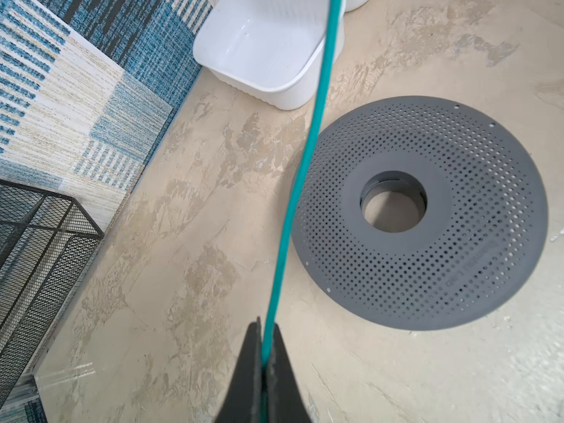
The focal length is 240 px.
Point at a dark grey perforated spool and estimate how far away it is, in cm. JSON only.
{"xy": [428, 277], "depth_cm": 19.6}
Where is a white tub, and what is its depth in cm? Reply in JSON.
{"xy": [261, 35], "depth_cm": 44.8}
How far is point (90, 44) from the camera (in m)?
0.395
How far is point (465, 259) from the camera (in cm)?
18.6
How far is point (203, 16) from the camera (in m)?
0.507
